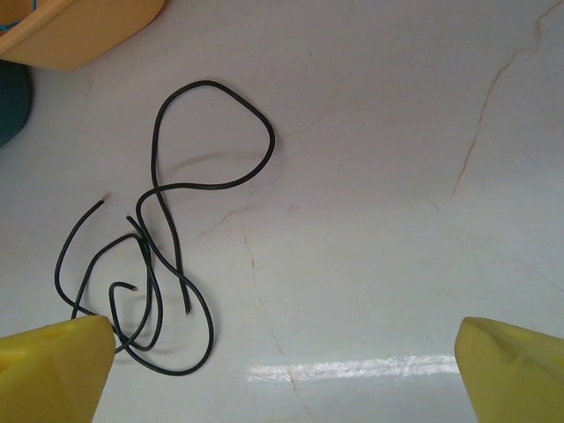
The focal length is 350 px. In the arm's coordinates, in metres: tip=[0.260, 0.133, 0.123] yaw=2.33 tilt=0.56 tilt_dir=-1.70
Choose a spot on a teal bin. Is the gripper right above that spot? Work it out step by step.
Teal bin: at (14, 77)
Going straight down, the gripper lands at: (355, 263)
Offset right in the image ≈ -0.263 m
Offset up in the image ≈ 0.131 m
Image right, in the arm's axes = (cos(yaw), sin(yaw)) = (cos(2.33), sin(2.33)) = (-0.688, 0.725)
Image up, in the arm's axes = (-sin(yaw), cos(yaw)) = (-0.725, -0.688)
Move = offset right × image right + offset up × image up = -0.263 × (-0.688, 0.725) + 0.131 × (-0.725, -0.688) = (0.086, -0.281) m
Target = tip + move = (0.260, 0.133) + (0.086, -0.281) = (0.346, -0.148) m
Distance to move = √(0.086² + (-0.281)²) = 0.294 m
Lined up (within 0.02 m)? 0.294 ≥ 0.02, so no
